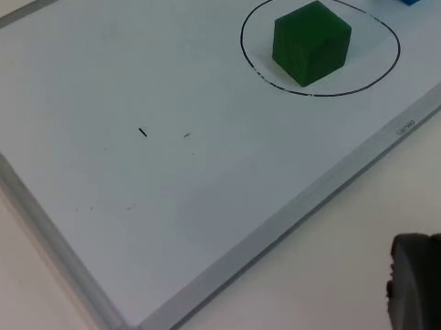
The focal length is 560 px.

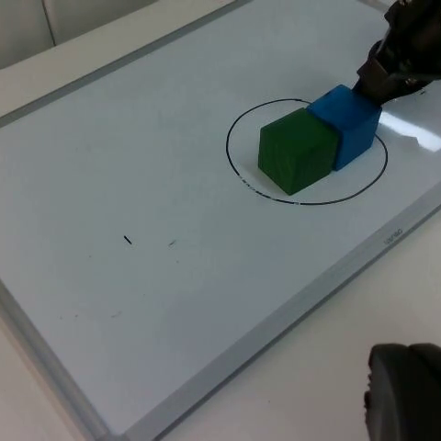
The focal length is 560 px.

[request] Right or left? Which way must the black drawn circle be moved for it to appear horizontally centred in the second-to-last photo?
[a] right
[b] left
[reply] b
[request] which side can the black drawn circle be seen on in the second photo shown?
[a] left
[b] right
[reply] b
